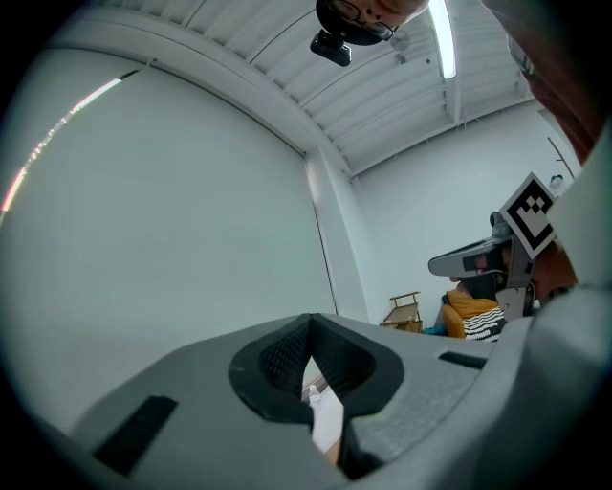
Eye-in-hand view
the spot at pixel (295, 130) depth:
1.314 m
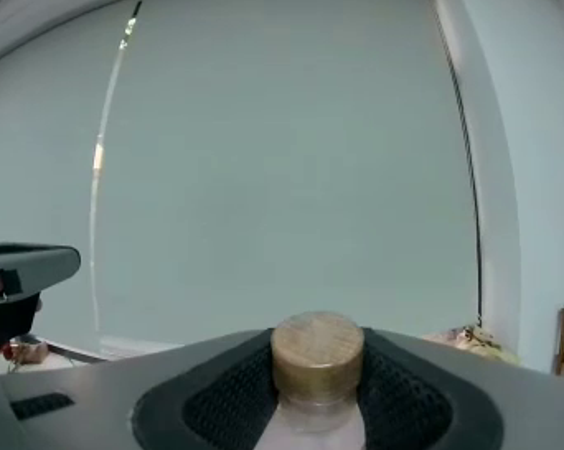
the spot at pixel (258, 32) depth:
1.012 m
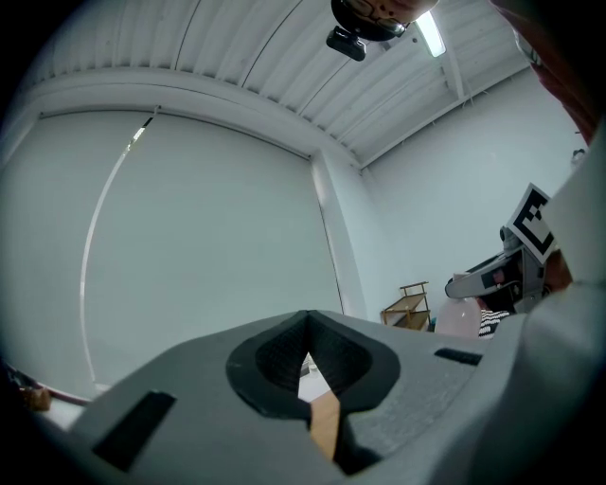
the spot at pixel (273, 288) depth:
0.873 m
